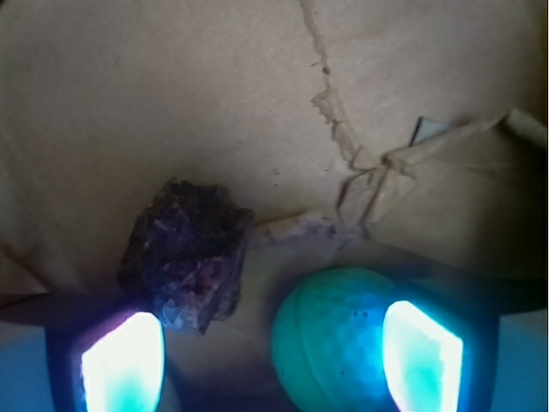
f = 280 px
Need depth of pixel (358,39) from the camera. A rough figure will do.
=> 7 cm
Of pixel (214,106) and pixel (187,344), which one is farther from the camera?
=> Pixel (187,344)
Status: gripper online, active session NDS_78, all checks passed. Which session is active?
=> NDS_78
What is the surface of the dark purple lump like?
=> rough and jagged
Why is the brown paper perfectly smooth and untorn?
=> It isn't; the brown paper is creased and has ragged, crumpled strips.
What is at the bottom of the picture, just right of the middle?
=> It is a round, teal-green ball.
